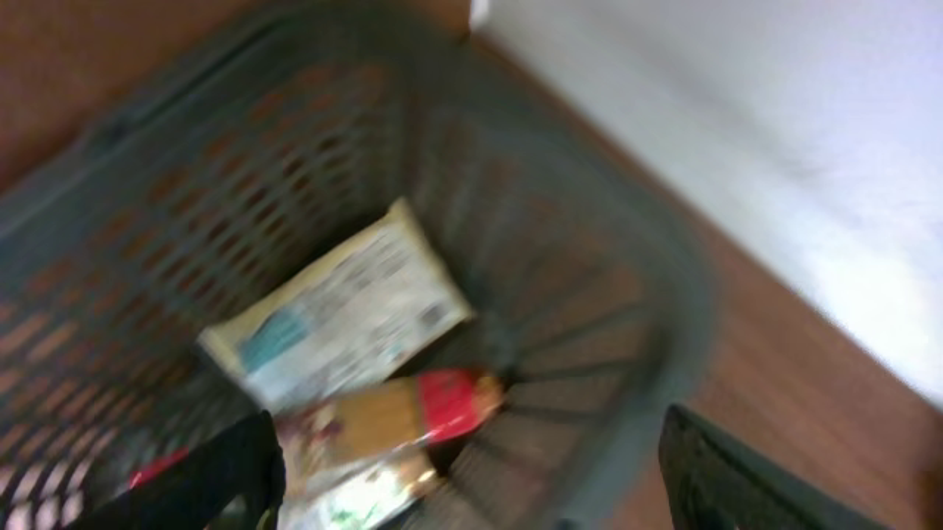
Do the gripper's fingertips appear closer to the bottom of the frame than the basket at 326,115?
Yes.
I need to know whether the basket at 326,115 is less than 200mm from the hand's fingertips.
No.
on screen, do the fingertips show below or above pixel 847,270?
Below.
